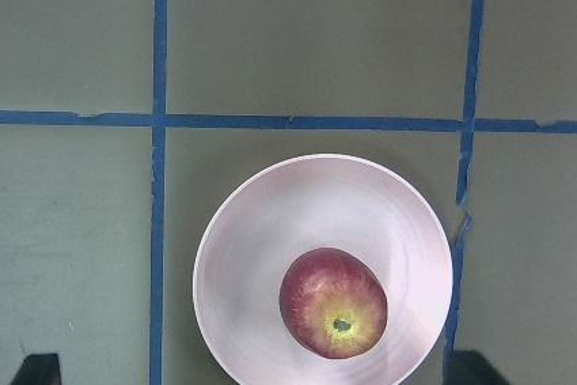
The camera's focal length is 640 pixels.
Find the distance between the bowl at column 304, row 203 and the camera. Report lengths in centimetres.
Roughly 48.5 cm.

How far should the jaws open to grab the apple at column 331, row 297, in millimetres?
78 mm

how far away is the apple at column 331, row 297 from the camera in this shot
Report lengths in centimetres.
Roughly 42.5 cm.

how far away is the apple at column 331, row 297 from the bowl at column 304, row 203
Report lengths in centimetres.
About 8.8 cm apart.

